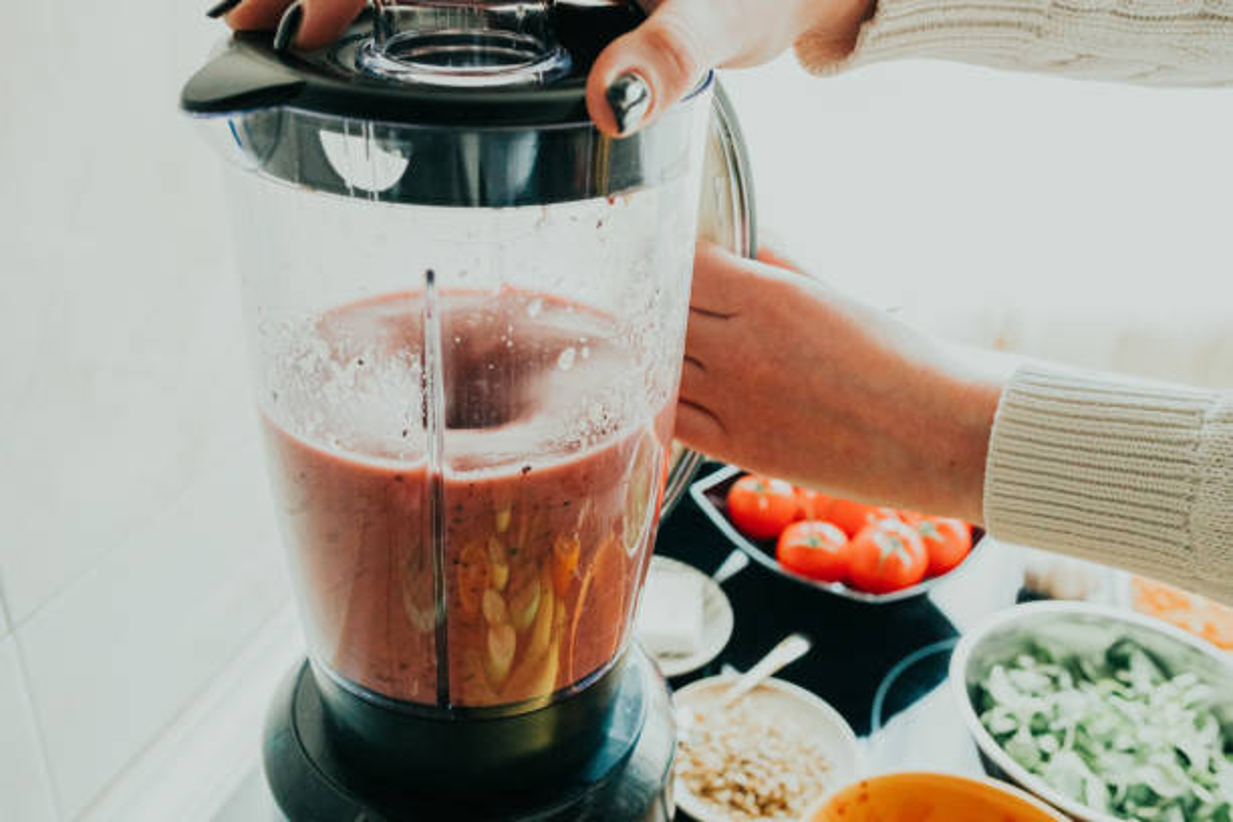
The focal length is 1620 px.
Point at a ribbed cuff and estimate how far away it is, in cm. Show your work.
Position in the image: (1115, 474)
Opposite edges: (994, 428), (1231, 520)
Size in pixels = sqrt((1231 - 994)^2 + (520 - 428)^2) = 254 px
Real size: about 11.4 cm
Distance = focal length * real size / size in pixels = 1620 * 11.4 / 254 = 72.7 cm
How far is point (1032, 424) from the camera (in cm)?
72.7
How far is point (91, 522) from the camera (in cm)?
68.0
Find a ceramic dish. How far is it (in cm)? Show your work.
Position in the image: (766, 549)
Opposite edges: (690, 492), (927, 591)
Size in pixels = sqrt((927 - 690)^2 + (591 - 492)^2) = 257 px
Real size: about 15.6 cm
Distance = focal length * real size / size in pixels = 1620 * 15.6 / 257 = 98.3 cm
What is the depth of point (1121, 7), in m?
0.760
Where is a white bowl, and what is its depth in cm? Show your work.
Position in the image: (710, 621)
Opposite edges: (690, 565), (698, 667)
Size in pixels = sqrt((698 - 690)^2 + (667 - 565)^2) = 102 px
Real size: about 5.7 cm
Distance = focal length * real size / size in pixels = 1620 * 5.7 / 102 = 90.5 cm
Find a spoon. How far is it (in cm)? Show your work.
Position in the image: (768, 667)
Opposite edges: (720, 704), (808, 637)
Size in pixels = sqrt((808 - 720)^2 + (704 - 637)^2) = 111 px
Real size: about 5.9 cm
Distance = focal length * real size / size in pixels = 1620 * 5.9 / 111 = 86.1 cm
